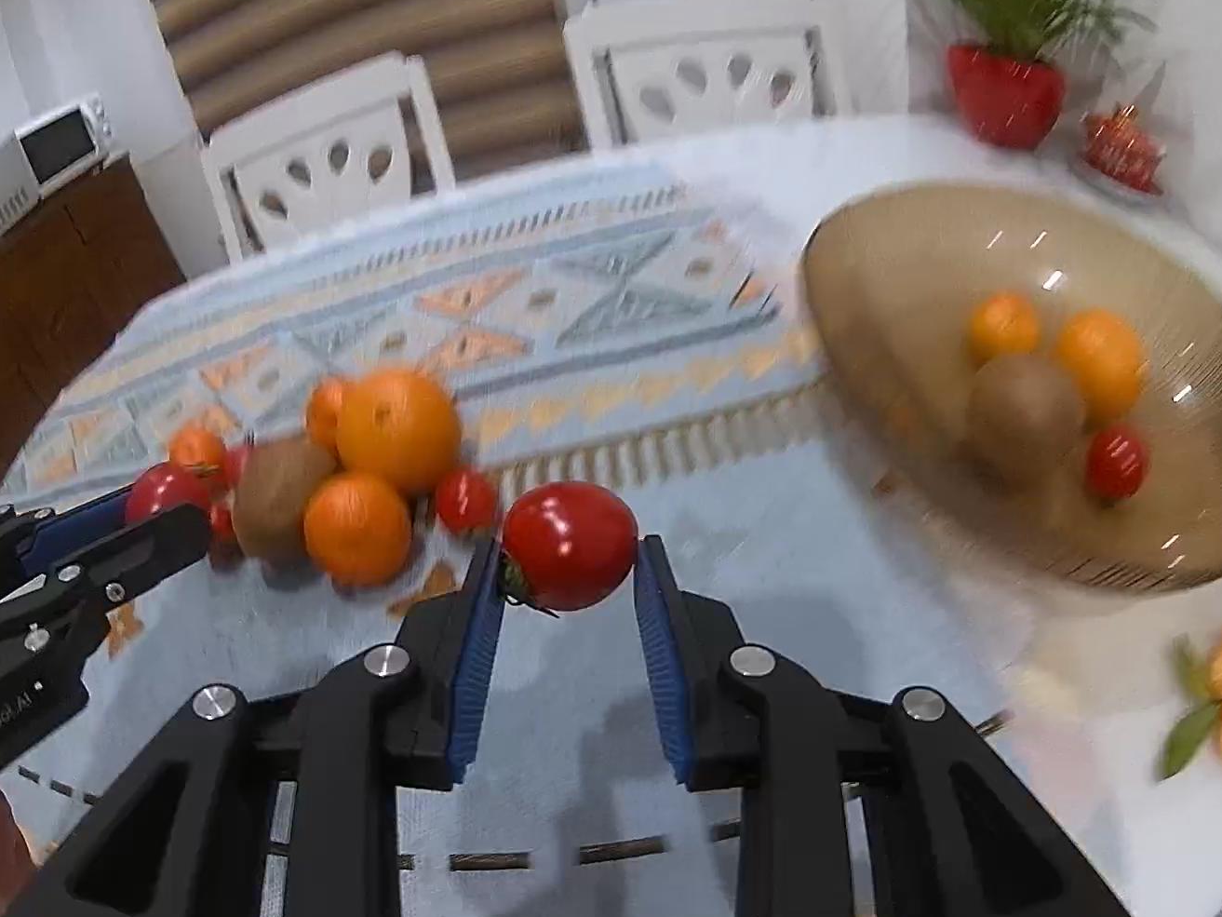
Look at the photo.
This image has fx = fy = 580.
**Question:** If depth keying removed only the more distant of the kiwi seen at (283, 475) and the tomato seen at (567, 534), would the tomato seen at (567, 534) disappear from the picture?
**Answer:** no

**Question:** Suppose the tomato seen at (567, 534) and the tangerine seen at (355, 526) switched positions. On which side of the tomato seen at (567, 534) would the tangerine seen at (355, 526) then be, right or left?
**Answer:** right

